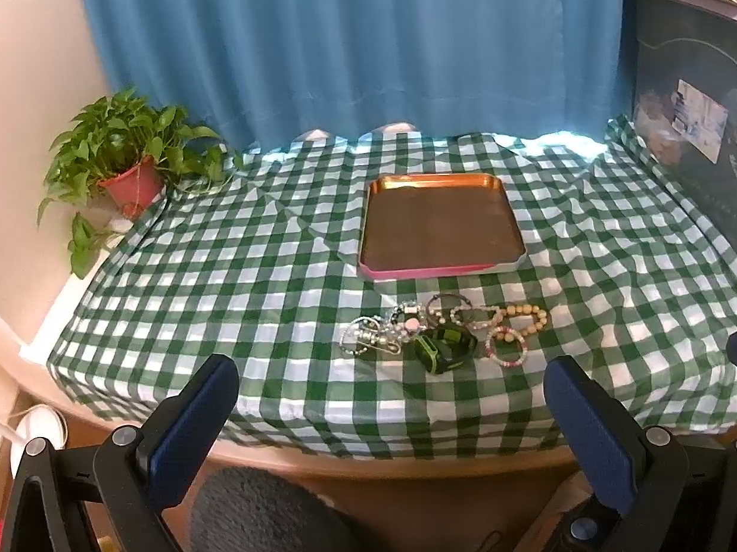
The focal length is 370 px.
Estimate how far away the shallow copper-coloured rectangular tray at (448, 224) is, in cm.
63.7
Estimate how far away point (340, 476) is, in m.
0.751
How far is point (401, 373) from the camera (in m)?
0.422
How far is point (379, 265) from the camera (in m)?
0.561
